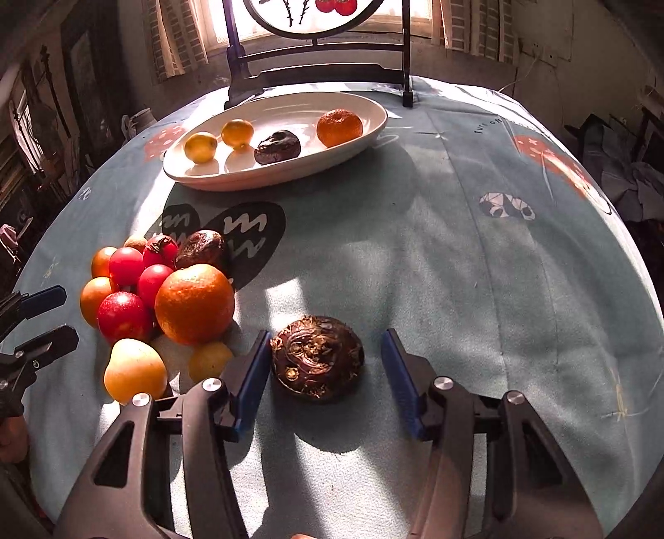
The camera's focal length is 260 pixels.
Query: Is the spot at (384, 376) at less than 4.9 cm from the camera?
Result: Nope
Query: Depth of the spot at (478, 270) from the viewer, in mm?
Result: 140 mm
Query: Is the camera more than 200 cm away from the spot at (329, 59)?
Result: Nope
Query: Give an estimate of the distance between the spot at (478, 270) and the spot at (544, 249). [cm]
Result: 6.1 cm
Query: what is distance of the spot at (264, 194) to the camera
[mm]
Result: 207 mm
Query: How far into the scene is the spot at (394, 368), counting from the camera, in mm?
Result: 91 mm
